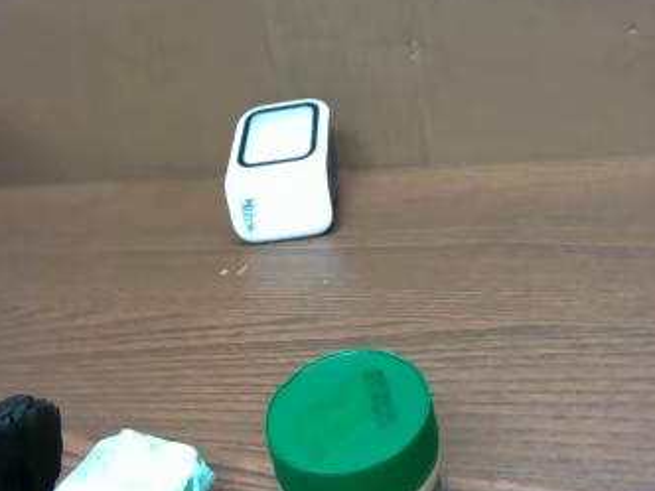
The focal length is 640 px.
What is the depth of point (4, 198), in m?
0.793
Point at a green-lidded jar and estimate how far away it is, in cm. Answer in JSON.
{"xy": [352, 417], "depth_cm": 24.1}
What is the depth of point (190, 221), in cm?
62.9
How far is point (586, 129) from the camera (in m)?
0.588
